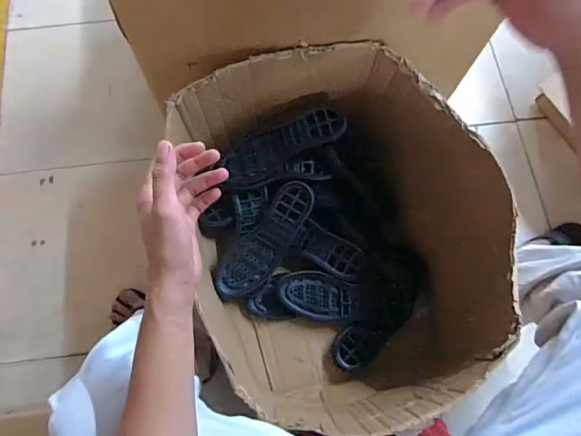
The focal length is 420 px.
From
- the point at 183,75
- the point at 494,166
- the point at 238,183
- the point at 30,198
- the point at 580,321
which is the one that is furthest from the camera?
the point at 30,198

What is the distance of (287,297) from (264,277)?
58 millimetres

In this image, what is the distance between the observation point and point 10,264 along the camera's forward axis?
859 mm

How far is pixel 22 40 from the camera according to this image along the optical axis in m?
0.888

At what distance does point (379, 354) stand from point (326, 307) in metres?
0.131

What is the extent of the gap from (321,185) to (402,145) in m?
0.162

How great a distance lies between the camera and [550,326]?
1.861 feet

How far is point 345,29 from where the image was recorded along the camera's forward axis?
0.664m

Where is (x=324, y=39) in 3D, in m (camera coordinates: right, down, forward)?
(0.053, -0.288, 0.680)

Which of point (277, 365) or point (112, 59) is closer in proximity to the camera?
point (277, 365)

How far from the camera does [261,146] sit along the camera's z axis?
30.70 inches

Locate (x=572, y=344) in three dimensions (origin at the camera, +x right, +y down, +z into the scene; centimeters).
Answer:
(31.0, 14.0, 49.0)

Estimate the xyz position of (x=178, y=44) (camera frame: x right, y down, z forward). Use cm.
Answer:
(-17.6, -27.3, 64.8)

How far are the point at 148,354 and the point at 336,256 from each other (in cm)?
53.7

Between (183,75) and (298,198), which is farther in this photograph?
(298,198)

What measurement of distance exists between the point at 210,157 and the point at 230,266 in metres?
0.439

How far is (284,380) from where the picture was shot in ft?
2.671

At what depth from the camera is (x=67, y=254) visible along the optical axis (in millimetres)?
878

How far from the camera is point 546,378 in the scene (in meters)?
0.485

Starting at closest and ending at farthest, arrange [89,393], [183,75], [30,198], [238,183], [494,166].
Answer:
[89,393]
[494,166]
[183,75]
[238,183]
[30,198]

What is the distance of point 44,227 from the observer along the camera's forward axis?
34.47 inches

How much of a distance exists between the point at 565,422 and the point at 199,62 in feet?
2.195

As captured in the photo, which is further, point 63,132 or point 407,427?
point 63,132
